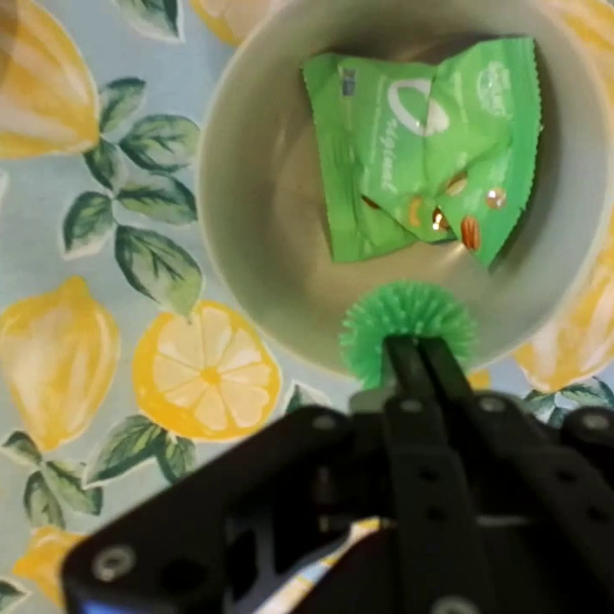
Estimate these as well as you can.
Between the grey bowl @ (248, 188) and the toy @ (384, 320), how far is it? -> 10.6 cm
Would the green snack packet make it through a 20 cm-wide passage? -> yes
Which one is farther, camera-wise: the grey bowl or the toy? -> the grey bowl
